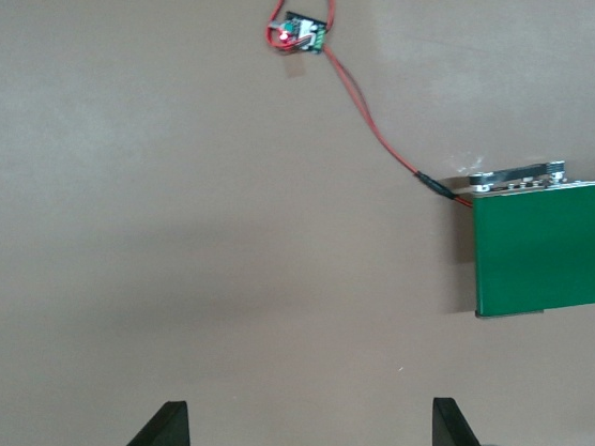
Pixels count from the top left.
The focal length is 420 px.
Please tell me how far I should go up or down in the end effector's frame to center on the small circuit board near (304, 31). Answer in a sentence.
Answer: In the eye-in-hand camera, the up/down gap between the gripper's aim and the small circuit board near (304, 31) is 0.29 m up.
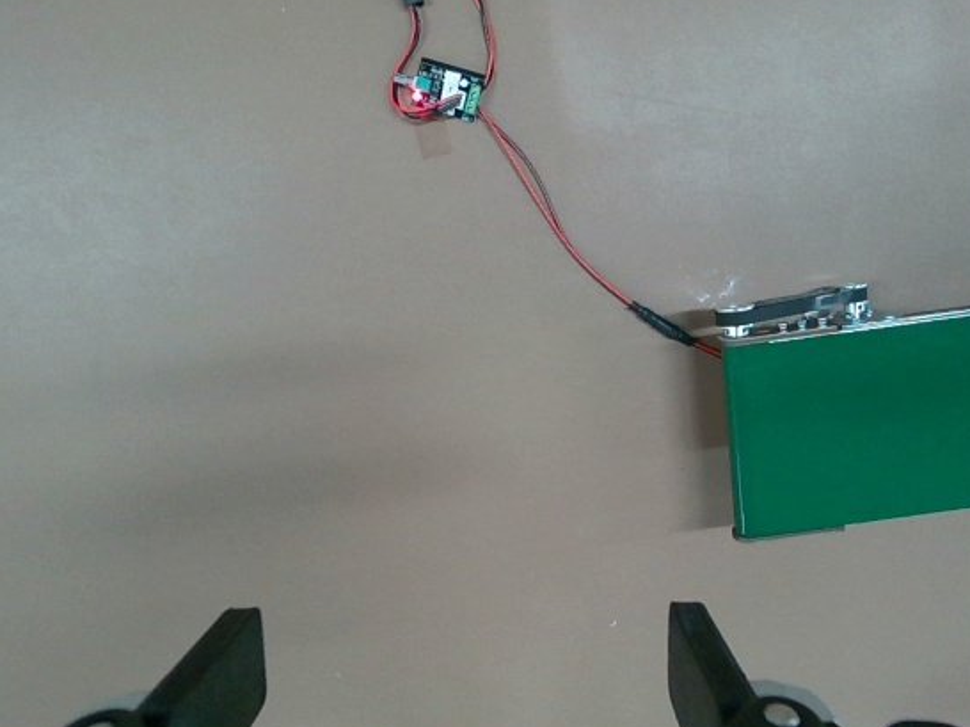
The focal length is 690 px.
Please tell me how far I should go up or down in the end effector's frame to center on the small circuit board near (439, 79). Answer in a sentence.
Answer: In the eye-in-hand camera, the up/down gap between the gripper's aim and the small circuit board is 0.24 m up.
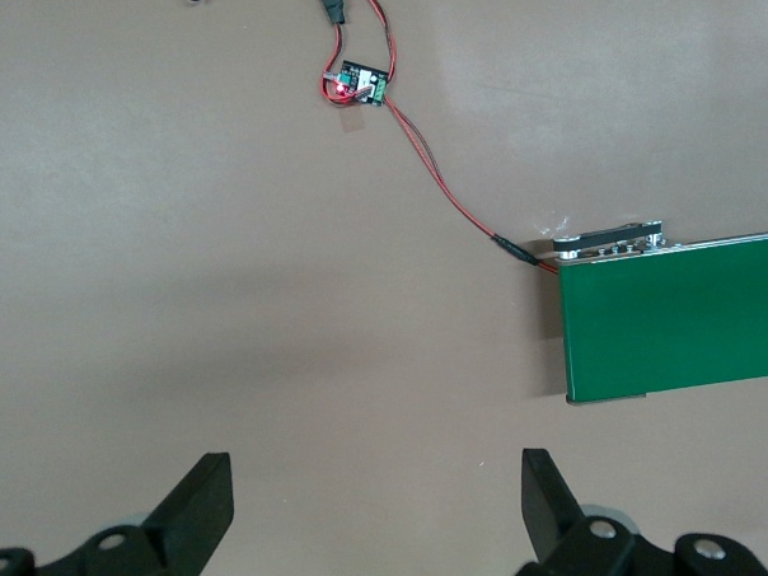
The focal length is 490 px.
Please tell me how far I should go up or down in the end effector's frame to center on the small circuit board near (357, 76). Answer in a sentence.
Answer: In the eye-in-hand camera, the up/down gap between the gripper's aim and the small circuit board is 0.24 m up.
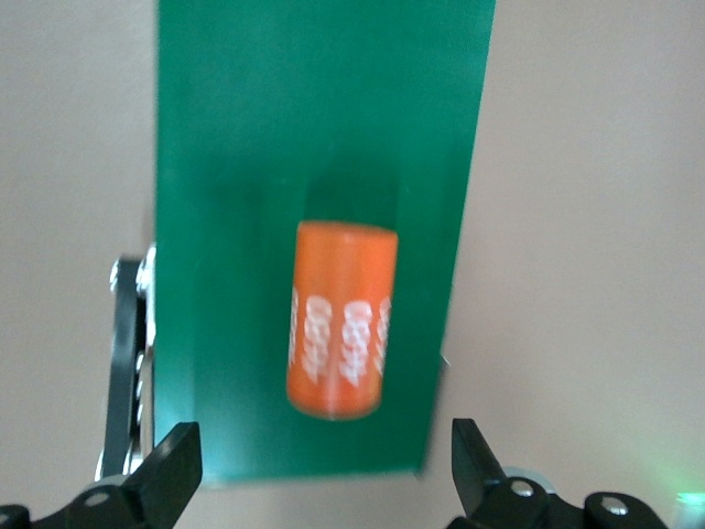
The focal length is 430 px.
Please tell me how far I should go up or down in the end effector's frame to center on the orange cylinder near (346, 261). Answer in a sentence.
Answer: In the eye-in-hand camera, the up/down gap between the gripper's aim and the orange cylinder is 0.06 m up.
